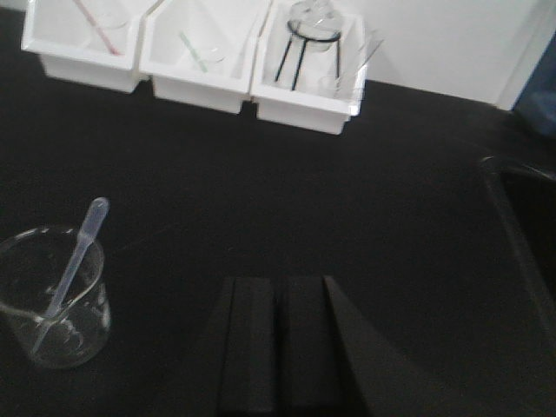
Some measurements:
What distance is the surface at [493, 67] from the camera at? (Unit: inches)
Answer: 29.8
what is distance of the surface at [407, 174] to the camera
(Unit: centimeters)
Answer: 60.7
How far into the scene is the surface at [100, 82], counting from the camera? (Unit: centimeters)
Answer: 63.3
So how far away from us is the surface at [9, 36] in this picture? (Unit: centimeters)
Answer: 71.0
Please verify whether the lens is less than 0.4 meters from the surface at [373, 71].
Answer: no
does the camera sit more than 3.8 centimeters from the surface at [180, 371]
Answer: yes
